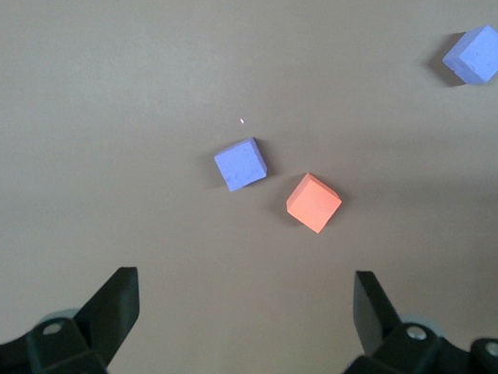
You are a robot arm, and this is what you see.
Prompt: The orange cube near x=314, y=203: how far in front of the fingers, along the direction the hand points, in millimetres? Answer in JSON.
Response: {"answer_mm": 399}

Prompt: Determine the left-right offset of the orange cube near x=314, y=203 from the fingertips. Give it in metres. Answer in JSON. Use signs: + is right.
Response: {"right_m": 0.079}

